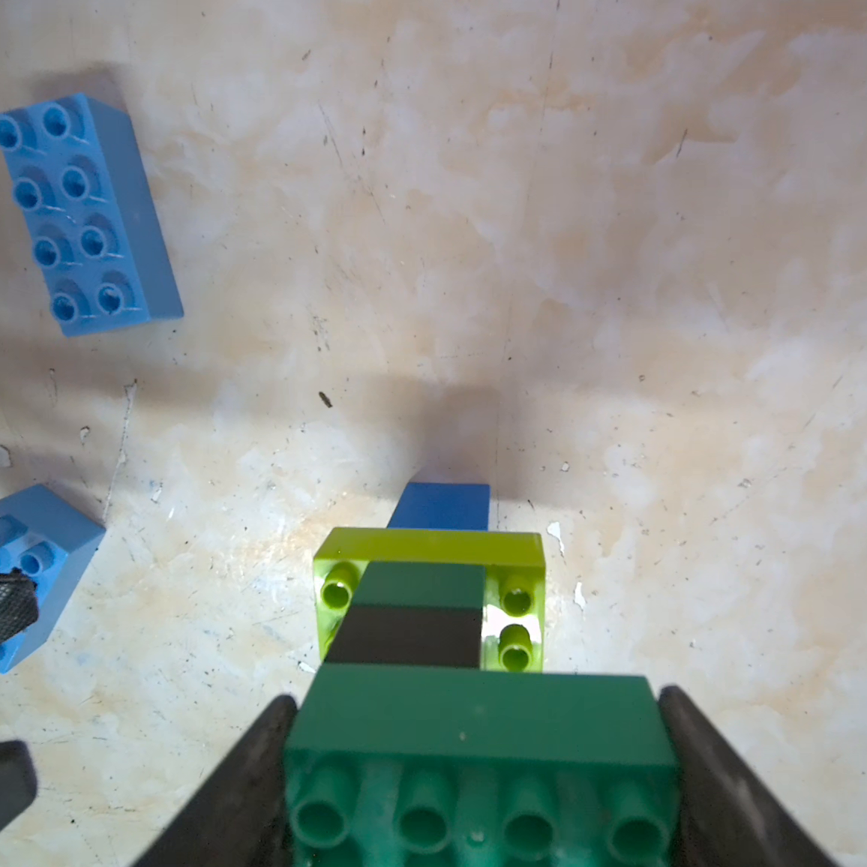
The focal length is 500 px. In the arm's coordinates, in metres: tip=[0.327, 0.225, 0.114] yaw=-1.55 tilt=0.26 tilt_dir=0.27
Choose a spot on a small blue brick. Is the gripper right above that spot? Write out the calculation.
Small blue brick: at (65, 142)
Spot straight below the gripper: (475, 722)
Gap right in the picture ≈ -0.131 m
Gap up in the picture ≈ 0.118 m
Picture right, in the arm's axes = (cos(yaw), sin(yaw)) = (cos(-1.55), sin(-1.55)) = (0.021, -1.000)
Picture up, in the arm's axes = (-sin(yaw), cos(yaw)) = (1.000, 0.021)
Move = gap right · picture right + gap up · picture up = -0.131 · (0.021, -1.000) + 0.118 · (1.000, 0.021) = (0.115, 0.133) m
New position = tip + move = (0.327, 0.225) + (0.115, 0.133) = (0.442, 0.358) m
Distance to move = √(0.115² + 0.133²) = 0.176 m
Lined up (within 0.02 m)? 0.176 ≥ 0.02, so no
